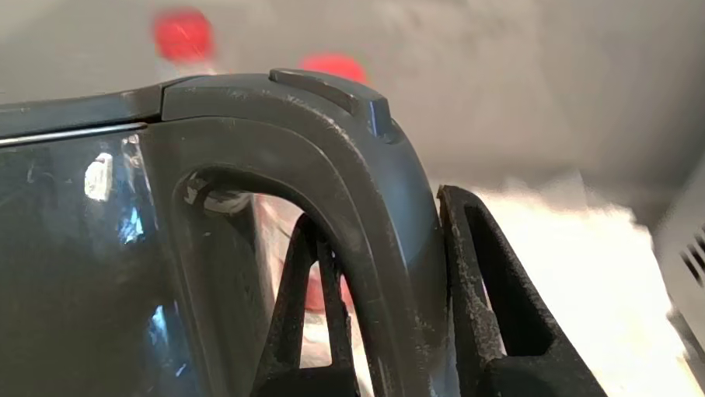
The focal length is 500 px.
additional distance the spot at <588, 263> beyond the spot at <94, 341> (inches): 10.5
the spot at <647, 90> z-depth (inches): 16.8
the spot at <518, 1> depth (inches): 15.3
